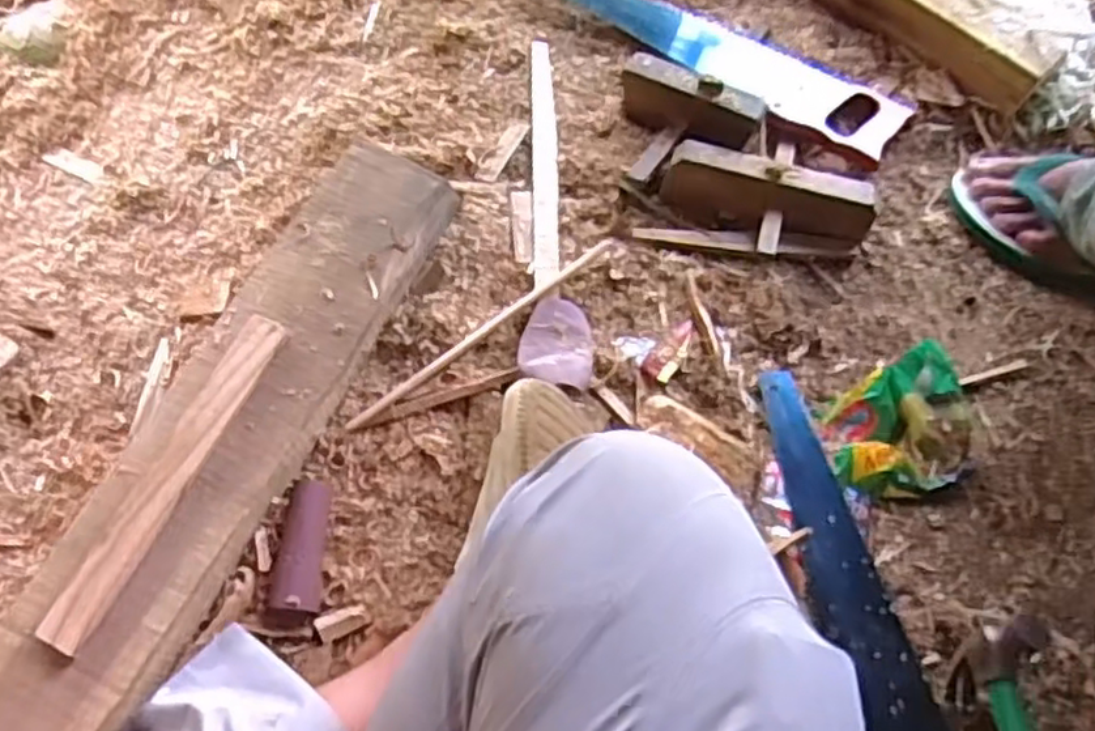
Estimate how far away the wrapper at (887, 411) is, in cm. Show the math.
Endpoints: (831, 460), (969, 400)
Actual size ≈ 12.8 cm
Apparent size = √((969 − 831)² + (460 − 400)²) = 150 px
Focal length ≈ 880 px
Depth = focal length × actual size ÷ apparent size = 880 × 12.8 ÷ 150 = 75.1 cm
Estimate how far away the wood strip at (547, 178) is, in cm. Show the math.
Endpoints: (546, 41), (544, 283)
Actual size ≈ 24.3 cm
Apparent size = √((546 − 544)² + (283 − 41)²) = 242 px
Depth = focal length × actual size ÷ apparent size = 880 × 24.3 ÷ 242 = 88.4 cm
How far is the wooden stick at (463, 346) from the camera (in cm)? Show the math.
Endpoints: (345, 431), (615, 238)
Actual size ≈ 30.3 cm
Apparent size = √((615 − 345)² + (431 − 238)²) = 332 px
Depth = focal length × actual size ÷ apparent size = 880 × 30.3 ÷ 332 = 80.3 cm
